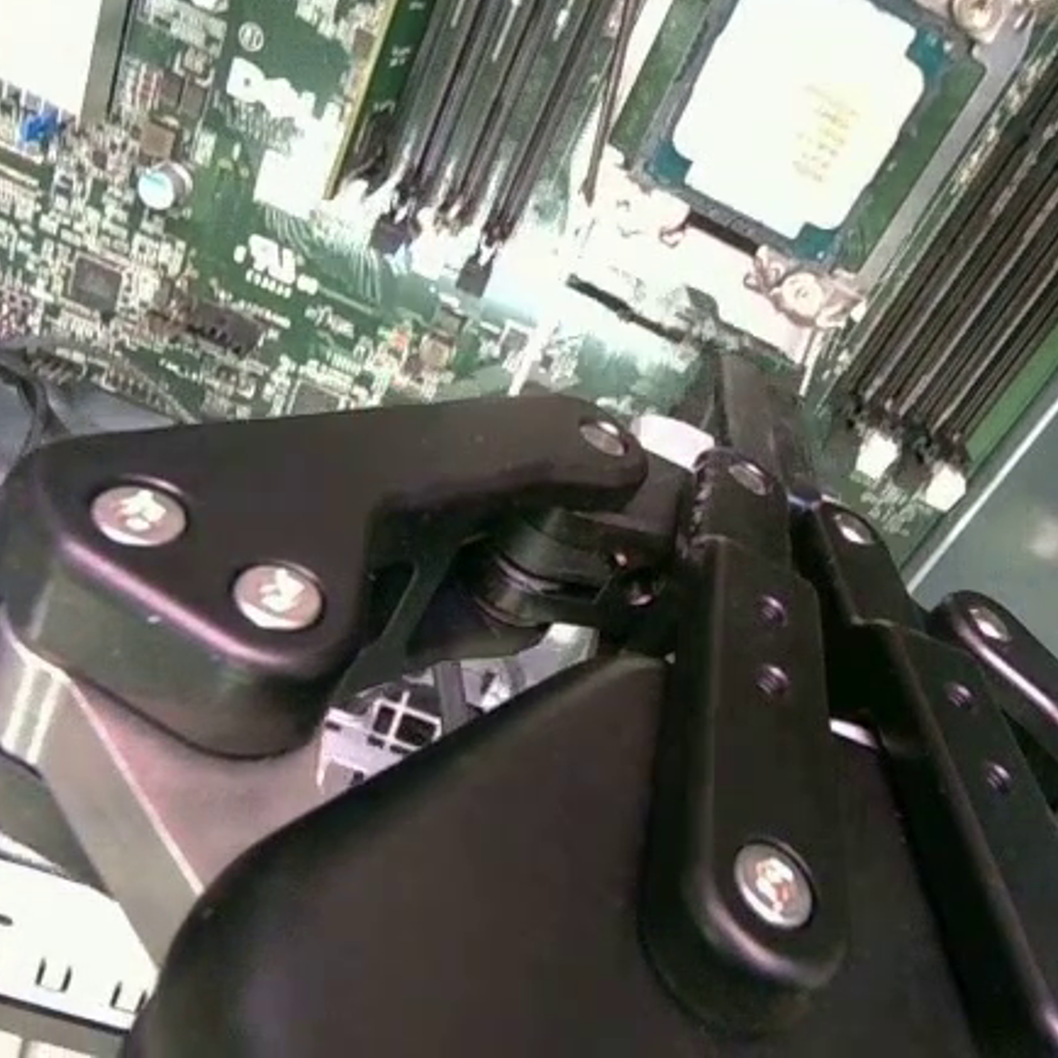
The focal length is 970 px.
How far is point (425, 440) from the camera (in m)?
0.097
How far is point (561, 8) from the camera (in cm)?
20.1
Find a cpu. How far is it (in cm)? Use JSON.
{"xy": [810, 93], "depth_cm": 20.3}
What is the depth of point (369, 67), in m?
0.179
